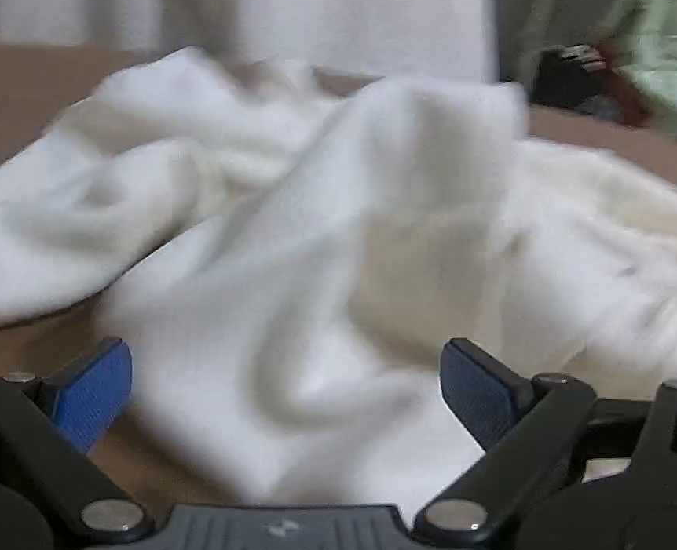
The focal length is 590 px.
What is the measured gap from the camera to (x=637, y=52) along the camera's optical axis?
1077mm

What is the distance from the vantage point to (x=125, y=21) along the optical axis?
0.799 m

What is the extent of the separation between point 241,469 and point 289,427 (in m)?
0.022

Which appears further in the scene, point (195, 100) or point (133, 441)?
point (195, 100)

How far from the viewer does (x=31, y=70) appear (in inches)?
20.68

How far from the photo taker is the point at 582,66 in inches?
43.41

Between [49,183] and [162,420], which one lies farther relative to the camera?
[49,183]

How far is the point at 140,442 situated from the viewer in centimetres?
21.0

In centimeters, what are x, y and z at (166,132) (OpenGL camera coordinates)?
(-10.8, 8.9, -35.4)

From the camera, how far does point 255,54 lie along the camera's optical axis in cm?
78.7

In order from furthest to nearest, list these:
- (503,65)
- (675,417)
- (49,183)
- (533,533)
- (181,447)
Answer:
(503,65) → (49,183) → (181,447) → (675,417) → (533,533)

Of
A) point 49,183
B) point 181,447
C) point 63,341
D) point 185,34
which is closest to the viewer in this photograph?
point 181,447

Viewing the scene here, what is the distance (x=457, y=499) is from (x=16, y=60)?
2.140ft

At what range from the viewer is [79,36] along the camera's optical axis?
819mm

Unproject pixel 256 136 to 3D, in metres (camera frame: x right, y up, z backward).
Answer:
(-0.055, 0.095, -0.393)

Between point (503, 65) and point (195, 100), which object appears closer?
point (195, 100)

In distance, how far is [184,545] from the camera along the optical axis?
5.8cm

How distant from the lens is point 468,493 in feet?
0.229

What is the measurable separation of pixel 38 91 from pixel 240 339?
16.21 inches

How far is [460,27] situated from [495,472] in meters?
0.968

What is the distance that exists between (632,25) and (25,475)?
126.8cm

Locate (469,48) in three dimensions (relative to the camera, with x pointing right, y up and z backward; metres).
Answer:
(0.229, 0.381, -0.937)

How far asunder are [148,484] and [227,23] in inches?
28.86
